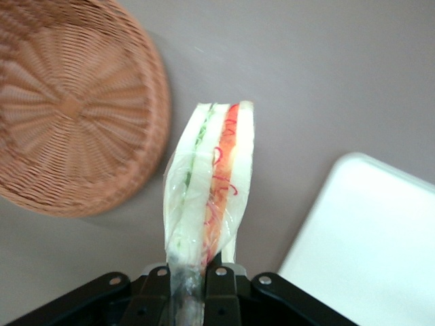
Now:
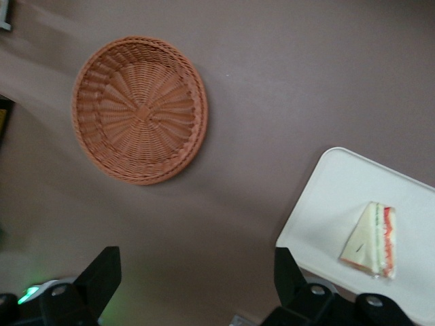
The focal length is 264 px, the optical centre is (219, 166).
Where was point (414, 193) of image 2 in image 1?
out of view
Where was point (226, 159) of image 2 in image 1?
hidden
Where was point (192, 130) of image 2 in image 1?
[147, 131]
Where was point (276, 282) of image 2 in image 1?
on the gripper
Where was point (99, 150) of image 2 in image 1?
[1, 164]
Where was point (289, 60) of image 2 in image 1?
[290, 28]
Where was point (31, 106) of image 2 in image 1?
out of view
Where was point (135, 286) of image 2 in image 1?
out of view
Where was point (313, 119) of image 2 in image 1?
[323, 115]
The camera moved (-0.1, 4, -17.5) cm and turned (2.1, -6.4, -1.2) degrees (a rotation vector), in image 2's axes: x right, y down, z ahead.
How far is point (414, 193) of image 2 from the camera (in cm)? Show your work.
In image 1: out of view, so can't triangulate
Depth: about 52.2 cm
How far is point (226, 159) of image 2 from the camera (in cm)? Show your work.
In image 1: hidden, so can't triangulate
Depth: about 56.8 cm
